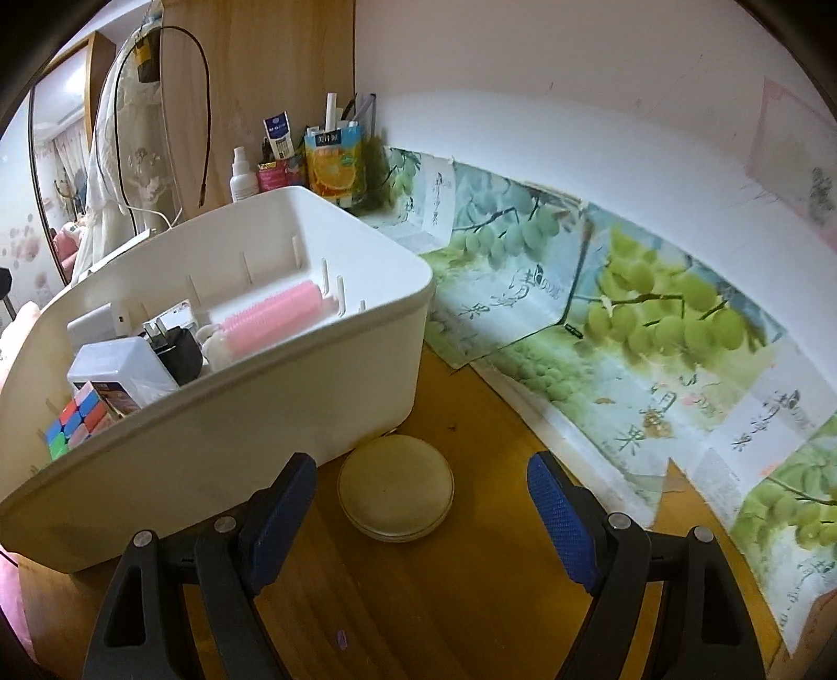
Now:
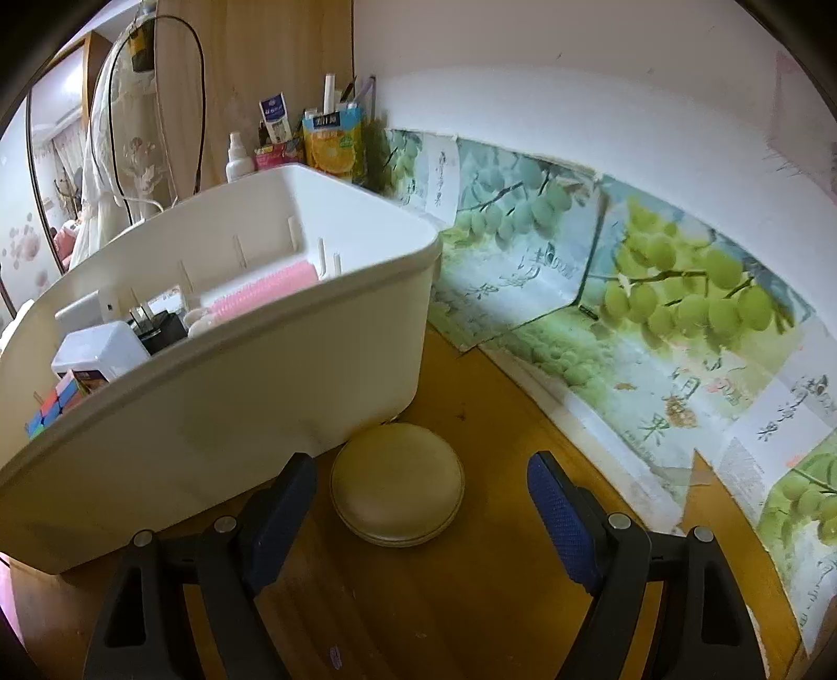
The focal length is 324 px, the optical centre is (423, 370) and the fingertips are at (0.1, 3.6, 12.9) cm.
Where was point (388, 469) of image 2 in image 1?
[388, 474]
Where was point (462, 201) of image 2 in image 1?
[457, 221]
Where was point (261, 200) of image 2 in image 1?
[266, 219]
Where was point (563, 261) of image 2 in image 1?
[550, 282]
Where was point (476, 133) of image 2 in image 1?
[471, 159]
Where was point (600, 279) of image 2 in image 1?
[584, 300]
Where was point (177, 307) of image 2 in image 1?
[188, 322]
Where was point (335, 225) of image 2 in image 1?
[338, 251]
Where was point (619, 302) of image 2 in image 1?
[602, 321]
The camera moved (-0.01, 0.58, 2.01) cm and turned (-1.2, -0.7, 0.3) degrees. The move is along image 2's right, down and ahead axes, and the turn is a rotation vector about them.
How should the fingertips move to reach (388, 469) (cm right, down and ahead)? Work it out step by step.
In image 1: (388, 474)
Lens distortion: small
With the camera's turn undone = (388, 474) rotated by (1.2, 0.7, -0.3) degrees = (393, 467)
Parallax in x = 393 - 388 = 5 px, too small to triangulate
Depth by eye: about 12.2 cm
Right of the camera: about -1.4 cm
Down from the camera: about 3.9 cm
From the fingertips = (right, down, depth) - fingertips = (-1.4, 3.9, 12.2) - (0.1, 3.6, 12.9) = (-1.5, 0.3, -0.7) cm
Between the fingers? yes
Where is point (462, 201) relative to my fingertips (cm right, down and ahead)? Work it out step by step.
In image 1: (457, 221)
Lens distortion: too large to triangulate
Depth by eye: about 28.6 cm
Right of the camera: about 3.8 cm
Down from the camera: about -16.7 cm
From the fingertips = (right, down, depth) - fingertips = (3.8, -16.7, 28.6) - (0.1, 3.6, 12.9) = (3.7, -20.3, 15.7) cm
Between the fingers? no
